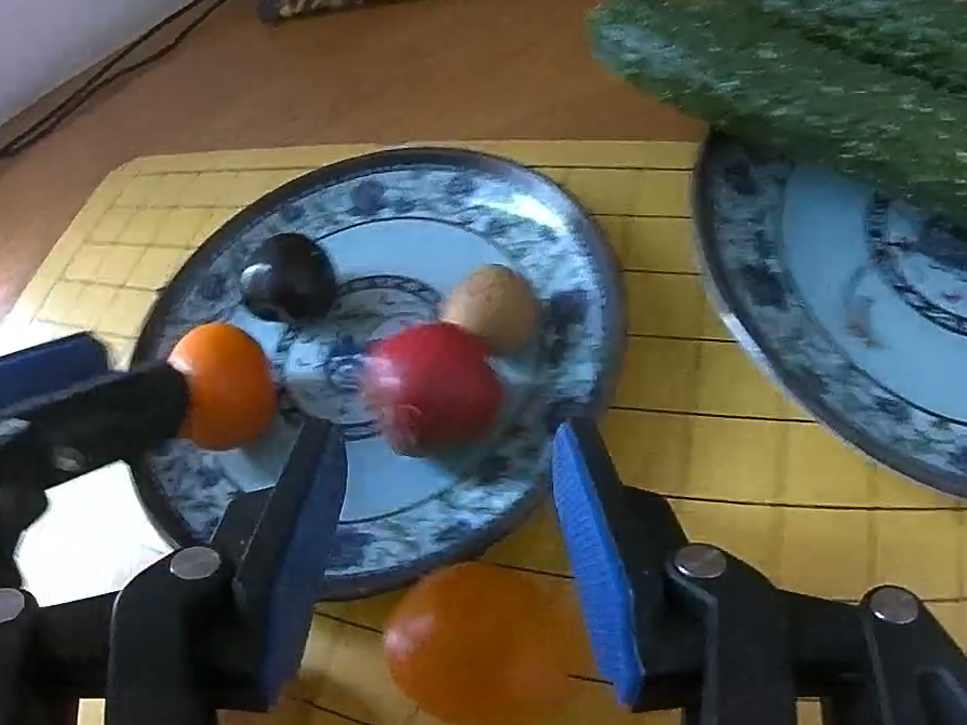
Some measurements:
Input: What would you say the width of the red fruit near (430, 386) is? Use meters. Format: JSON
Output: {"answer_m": 0.028}
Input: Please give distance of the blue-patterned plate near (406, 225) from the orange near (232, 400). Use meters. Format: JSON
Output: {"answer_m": 0.083}
